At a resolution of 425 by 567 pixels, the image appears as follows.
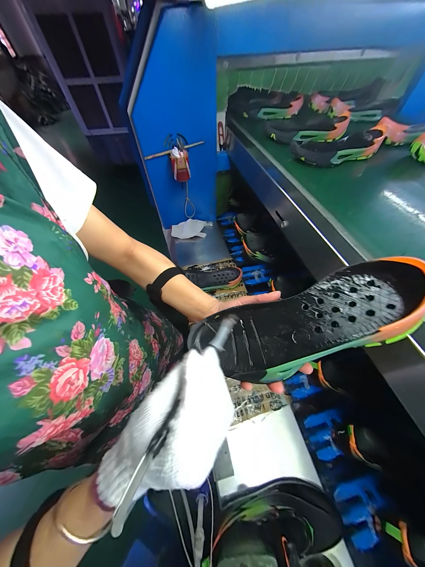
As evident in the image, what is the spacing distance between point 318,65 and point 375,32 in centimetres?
14.8

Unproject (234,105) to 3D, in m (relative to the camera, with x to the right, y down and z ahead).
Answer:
(0.097, -0.771, 0.779)

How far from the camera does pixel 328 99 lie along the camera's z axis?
707 mm

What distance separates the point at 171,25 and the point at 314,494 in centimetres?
120.4

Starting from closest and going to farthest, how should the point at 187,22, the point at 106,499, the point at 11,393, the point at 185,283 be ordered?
the point at 11,393 < the point at 106,499 < the point at 185,283 < the point at 187,22

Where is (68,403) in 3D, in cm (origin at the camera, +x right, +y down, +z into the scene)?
(-13.6, 11.4, 17.1)

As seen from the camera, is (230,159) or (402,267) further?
(230,159)

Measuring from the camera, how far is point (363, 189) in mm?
603

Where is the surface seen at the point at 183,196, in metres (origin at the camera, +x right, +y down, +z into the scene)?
(-0.132, -0.396, 0.817)

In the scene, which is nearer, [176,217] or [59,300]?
[59,300]

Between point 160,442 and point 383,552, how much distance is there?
2.861 ft

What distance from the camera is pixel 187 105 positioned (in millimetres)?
635

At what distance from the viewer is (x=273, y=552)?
11.40 inches

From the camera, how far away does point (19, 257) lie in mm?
142

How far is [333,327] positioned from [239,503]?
1.523ft

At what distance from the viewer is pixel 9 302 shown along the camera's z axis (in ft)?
0.437

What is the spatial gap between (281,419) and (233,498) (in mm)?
199

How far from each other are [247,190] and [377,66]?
56.7cm

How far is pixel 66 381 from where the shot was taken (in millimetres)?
167

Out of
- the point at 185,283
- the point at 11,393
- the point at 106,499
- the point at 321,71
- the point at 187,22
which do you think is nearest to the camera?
the point at 11,393

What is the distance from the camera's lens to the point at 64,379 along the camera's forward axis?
0.165m

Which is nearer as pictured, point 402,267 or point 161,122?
point 402,267

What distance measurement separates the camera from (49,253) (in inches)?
6.63
